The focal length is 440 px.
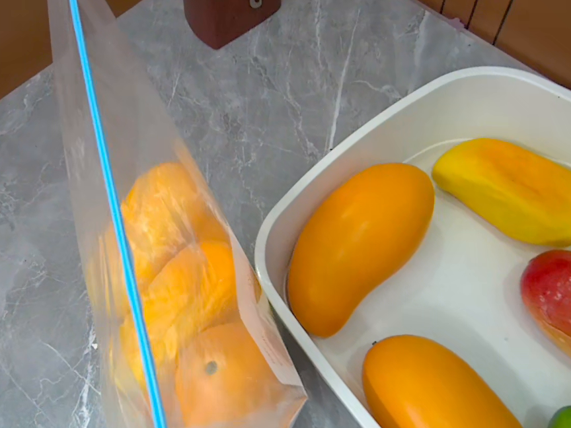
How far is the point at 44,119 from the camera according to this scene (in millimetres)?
561

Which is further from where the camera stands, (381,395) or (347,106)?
(347,106)

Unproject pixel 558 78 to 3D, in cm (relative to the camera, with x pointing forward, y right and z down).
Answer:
(56.3, 27.0, -12.5)

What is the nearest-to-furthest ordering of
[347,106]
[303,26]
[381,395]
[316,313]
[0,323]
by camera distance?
[381,395] → [316,313] → [0,323] → [347,106] → [303,26]

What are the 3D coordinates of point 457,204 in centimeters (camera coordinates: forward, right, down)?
(47.0, 15.2, -0.5)

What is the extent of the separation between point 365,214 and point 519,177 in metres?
0.13

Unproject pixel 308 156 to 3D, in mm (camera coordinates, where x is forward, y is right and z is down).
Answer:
(508, 18, -56)

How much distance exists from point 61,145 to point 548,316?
0.53 metres

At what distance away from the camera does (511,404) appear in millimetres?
381

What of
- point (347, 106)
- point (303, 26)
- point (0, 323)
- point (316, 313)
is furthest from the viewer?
point (303, 26)

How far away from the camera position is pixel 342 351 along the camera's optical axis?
402 mm

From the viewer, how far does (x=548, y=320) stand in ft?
1.27

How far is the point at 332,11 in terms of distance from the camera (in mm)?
611

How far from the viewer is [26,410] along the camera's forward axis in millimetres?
373

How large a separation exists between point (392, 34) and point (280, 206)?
0.30 metres

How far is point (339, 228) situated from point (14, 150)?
0.43 metres

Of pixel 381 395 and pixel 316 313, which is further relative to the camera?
pixel 316 313

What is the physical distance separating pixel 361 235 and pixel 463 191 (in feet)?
0.38

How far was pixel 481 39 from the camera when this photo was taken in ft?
1.88

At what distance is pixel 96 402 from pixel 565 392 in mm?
384

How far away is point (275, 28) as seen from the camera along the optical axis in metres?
0.61

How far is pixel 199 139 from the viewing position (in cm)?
52.8

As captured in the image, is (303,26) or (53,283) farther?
(303,26)
